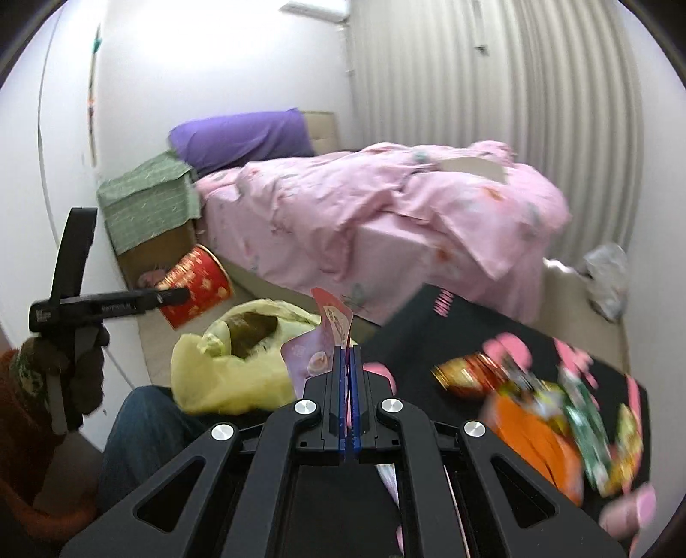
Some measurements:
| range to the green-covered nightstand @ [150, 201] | 118.9 centimeters |
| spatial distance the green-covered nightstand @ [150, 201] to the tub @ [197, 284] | 144.6 centimeters |
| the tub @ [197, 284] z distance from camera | 25.1 centimeters |
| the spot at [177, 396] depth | 27.8 centimeters |
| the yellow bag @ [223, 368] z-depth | 28.1 centimeters |
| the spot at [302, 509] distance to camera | 17.2 centimeters |
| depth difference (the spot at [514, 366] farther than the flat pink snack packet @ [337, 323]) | 11.4 centimeters |
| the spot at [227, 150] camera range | 158.5 centimeters |
